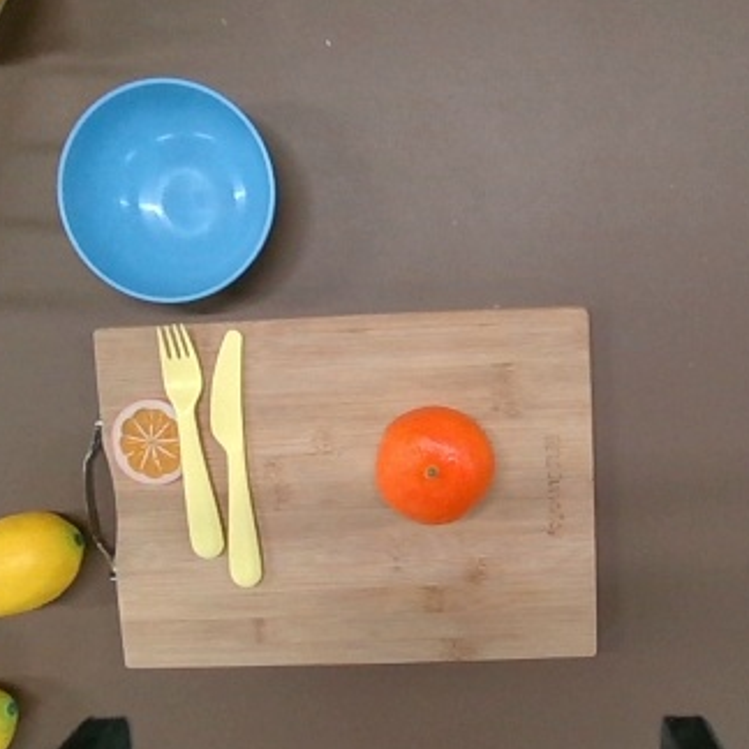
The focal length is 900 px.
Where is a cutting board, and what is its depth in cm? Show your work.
Position in the image: (364, 583)
Endpoints: (117, 497), (593, 481)
Apparent span = sqrt((593 - 117)**2 + (497 - 481)**2) = 476 px
Physical span ~ 32.2 cm
Depth = focal length * physical span / apparent span = 900 * 32.2 / 476 = 60.9 cm
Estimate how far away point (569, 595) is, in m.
0.604
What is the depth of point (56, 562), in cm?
58.7
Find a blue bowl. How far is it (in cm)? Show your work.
Position in the image: (162, 167)
Endpoints: (166, 79), (166, 301)
Apparent span = 301 - 79 = 222 px
Physical span ~ 13.5 cm
Depth = focal length * physical span / apparent span = 900 * 13.5 / 222 = 54.7 cm
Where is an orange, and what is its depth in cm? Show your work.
Position in the image: (435, 456)
Endpoints: (435, 405), (435, 523)
Apparent span = 523 - 405 = 118 px
Physical span ~ 7.3 cm
Depth = focal length * physical span / apparent span = 900 * 7.3 / 118 = 55.7 cm
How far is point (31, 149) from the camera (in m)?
0.596
